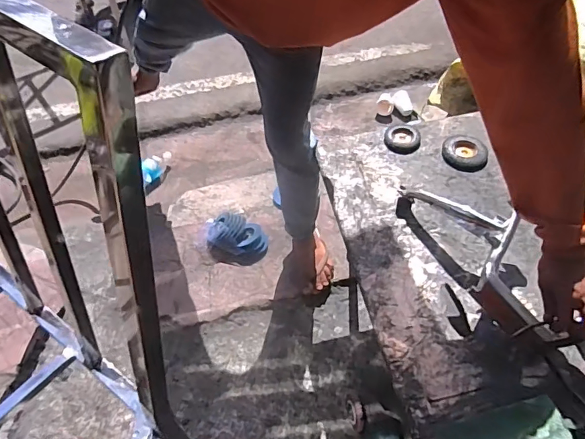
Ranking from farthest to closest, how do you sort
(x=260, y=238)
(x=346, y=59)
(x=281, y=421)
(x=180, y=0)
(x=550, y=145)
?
(x=346, y=59) → (x=260, y=238) → (x=281, y=421) → (x=180, y=0) → (x=550, y=145)

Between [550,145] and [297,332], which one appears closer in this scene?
[550,145]

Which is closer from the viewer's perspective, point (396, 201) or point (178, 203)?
point (396, 201)

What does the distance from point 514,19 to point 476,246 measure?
0.46 m

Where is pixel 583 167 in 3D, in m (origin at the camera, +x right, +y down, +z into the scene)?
(0.414, -0.074, 0.636)

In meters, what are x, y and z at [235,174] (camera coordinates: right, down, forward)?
(-0.234, -0.185, 1.855)

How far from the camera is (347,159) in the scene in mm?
1060

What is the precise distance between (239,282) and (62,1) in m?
2.06

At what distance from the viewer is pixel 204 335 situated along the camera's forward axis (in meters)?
1.25

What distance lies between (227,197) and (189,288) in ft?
1.19

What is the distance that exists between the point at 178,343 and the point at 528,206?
3.023 ft

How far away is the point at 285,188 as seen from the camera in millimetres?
1178

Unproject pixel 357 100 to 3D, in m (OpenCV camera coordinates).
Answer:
(0.308, -0.565, 2.102)

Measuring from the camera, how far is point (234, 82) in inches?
85.81

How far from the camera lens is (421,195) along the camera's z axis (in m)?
0.93

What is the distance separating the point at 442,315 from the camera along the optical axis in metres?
0.84

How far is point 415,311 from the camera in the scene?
2.748 ft

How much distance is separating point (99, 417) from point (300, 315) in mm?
539

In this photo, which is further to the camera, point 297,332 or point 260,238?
point 260,238

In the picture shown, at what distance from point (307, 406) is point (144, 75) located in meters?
1.08

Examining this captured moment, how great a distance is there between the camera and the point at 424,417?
723 millimetres

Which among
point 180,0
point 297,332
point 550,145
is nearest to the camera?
point 550,145

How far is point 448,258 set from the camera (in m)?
0.90
